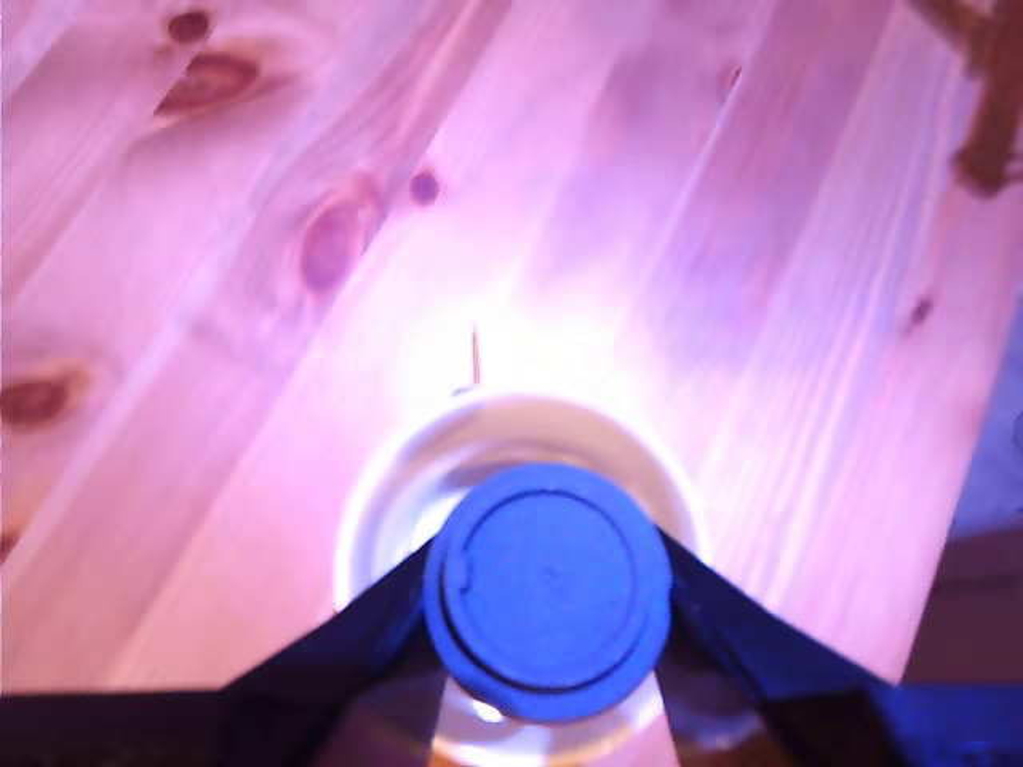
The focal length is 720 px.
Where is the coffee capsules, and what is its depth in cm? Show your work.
Position in the image: (549, 590)
Endpoints: (540, 721), (553, 465)
Apparent span = √((553 − 540)² + (721 − 465)²) = 256 px
Actual span ≈ 3.3 cm
Depth = focal length × actual span / apparent span = 720 × 3.3 / 256 = 9.3 cm
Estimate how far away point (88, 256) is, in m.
0.247
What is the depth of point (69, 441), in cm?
23.2
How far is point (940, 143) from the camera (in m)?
0.287
